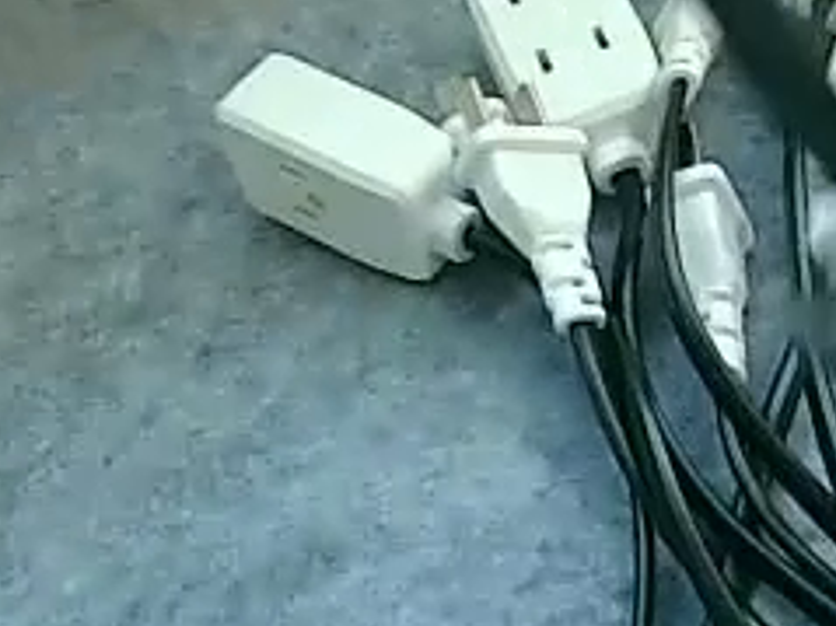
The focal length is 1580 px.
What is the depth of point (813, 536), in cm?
25.4
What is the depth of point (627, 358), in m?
0.27
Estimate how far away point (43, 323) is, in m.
0.33
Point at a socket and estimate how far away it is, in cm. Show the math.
Position in the image: (344, 166)
Edges: (311, 240), (382, 99)
Span in pixels = √((382 − 311)² + (240 − 99)²) = 158 px
Physical span ≈ 3.1 cm
Depth = focal length × physical span ÷ span in pixels = 1580 × 3.1 ÷ 158 = 31.0 cm
